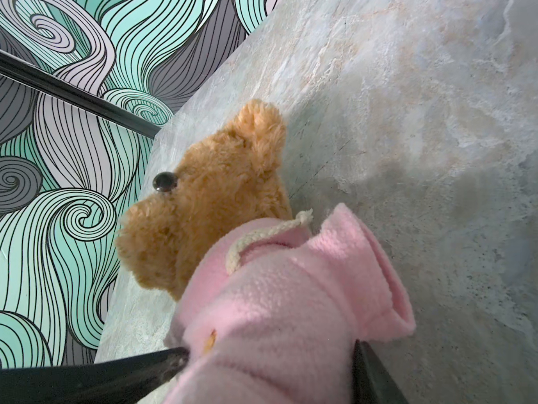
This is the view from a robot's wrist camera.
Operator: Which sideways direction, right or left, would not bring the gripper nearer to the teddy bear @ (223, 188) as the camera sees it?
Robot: Right.
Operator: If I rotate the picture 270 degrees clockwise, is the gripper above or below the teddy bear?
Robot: Above.
